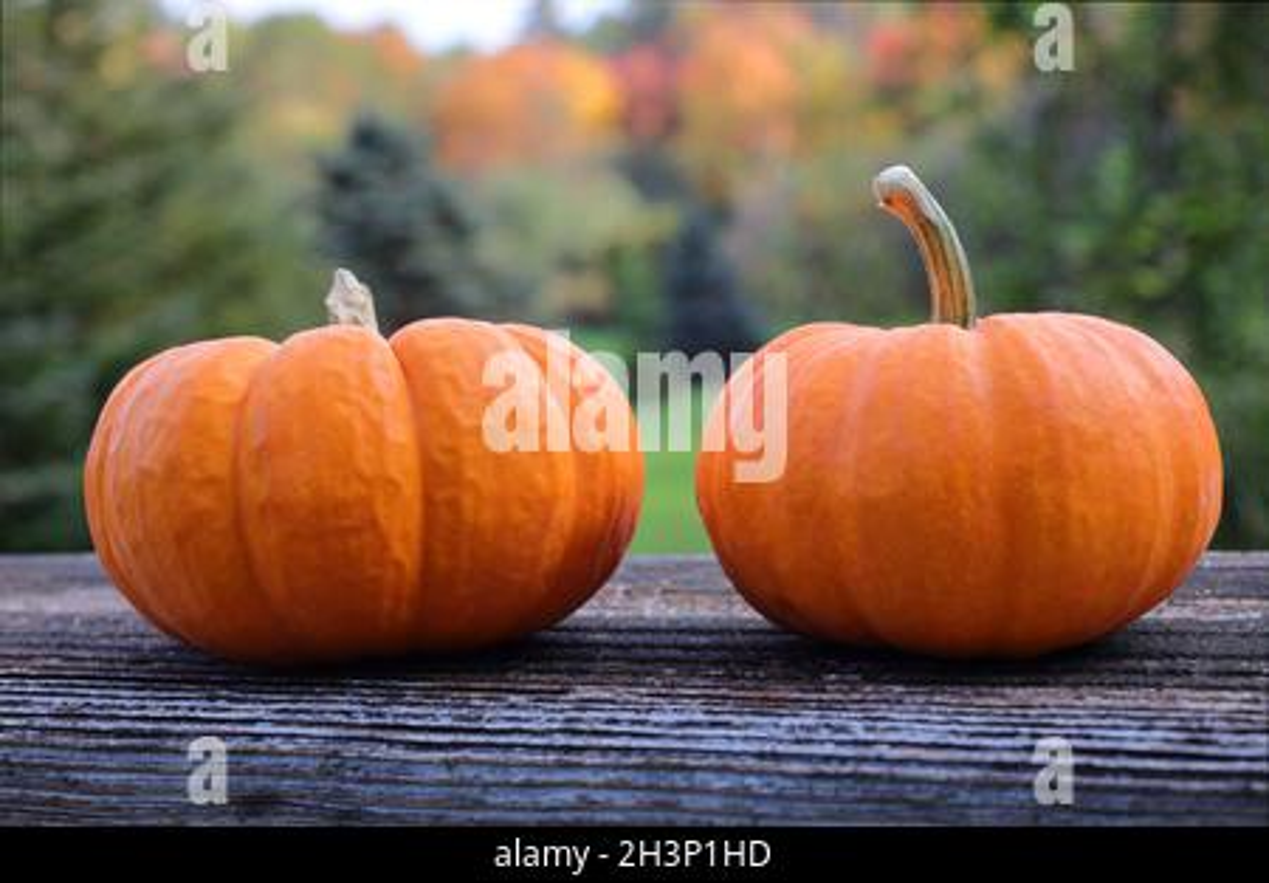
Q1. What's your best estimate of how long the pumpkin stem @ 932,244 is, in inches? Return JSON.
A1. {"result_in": 1.1}

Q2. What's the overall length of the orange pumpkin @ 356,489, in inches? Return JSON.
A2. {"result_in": 3.5}

